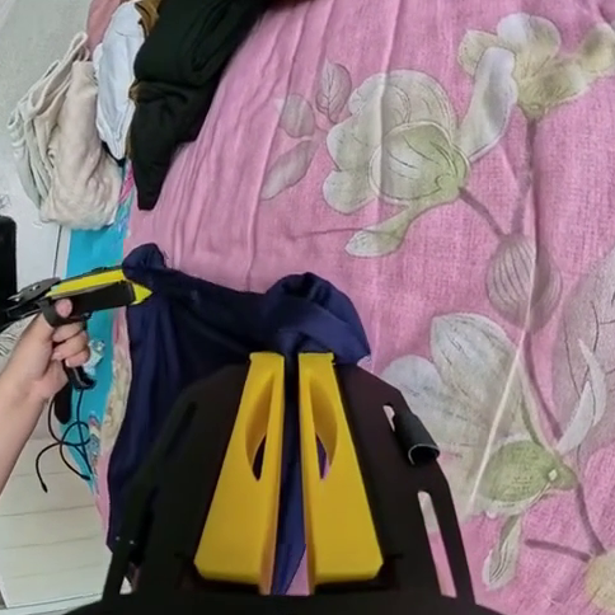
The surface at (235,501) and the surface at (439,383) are 10.9 cm apart.
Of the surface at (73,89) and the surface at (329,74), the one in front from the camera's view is the surface at (329,74).
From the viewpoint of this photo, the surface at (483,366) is 13.5 cm away.
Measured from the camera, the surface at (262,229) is 24.2 cm away.
